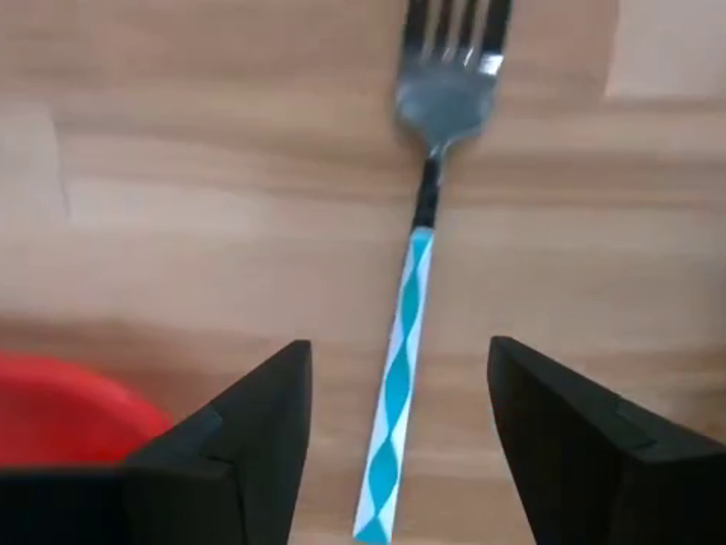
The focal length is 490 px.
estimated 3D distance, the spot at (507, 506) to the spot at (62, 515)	0.178 m
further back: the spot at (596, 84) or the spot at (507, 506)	the spot at (507, 506)
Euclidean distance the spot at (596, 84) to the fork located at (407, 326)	0.091 m
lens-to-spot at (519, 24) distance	0.136 m
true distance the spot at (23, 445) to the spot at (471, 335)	0.183 m
